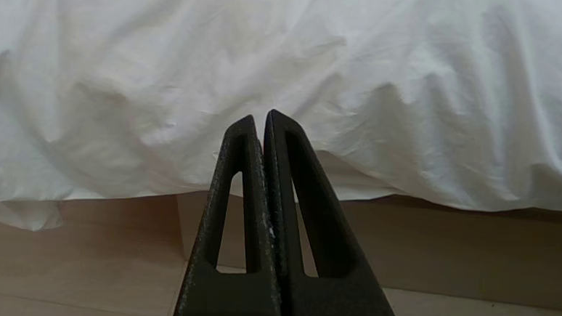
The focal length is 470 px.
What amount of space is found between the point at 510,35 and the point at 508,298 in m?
0.59

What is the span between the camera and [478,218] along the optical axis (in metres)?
0.77

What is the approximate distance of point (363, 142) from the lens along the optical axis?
1.750ft

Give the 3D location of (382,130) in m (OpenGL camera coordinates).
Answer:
(0.105, 0.029, -0.521)

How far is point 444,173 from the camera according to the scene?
568 millimetres

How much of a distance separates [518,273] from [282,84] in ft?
1.95

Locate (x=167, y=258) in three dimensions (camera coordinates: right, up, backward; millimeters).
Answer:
(-225, -199, -923)

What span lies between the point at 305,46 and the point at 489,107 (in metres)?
0.20

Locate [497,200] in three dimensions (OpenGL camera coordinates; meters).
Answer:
(0.243, -0.048, -0.579)

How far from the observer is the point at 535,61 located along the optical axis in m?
0.49

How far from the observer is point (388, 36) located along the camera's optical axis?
18.87 inches

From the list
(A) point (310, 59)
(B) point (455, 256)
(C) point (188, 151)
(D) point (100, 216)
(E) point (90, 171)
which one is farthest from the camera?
(D) point (100, 216)

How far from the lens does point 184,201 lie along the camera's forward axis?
0.81 m

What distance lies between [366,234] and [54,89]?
0.54 metres

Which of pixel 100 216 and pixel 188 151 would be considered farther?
pixel 100 216

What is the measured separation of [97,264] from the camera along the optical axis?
903mm

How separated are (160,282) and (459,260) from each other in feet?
1.75

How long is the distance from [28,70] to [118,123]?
119 millimetres

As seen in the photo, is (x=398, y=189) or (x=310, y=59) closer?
(x=310, y=59)

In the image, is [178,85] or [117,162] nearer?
[178,85]

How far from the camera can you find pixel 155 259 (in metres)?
0.92

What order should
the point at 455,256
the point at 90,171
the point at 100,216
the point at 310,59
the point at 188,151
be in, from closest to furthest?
the point at 310,59, the point at 188,151, the point at 90,171, the point at 455,256, the point at 100,216

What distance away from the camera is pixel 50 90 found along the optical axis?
0.52 metres
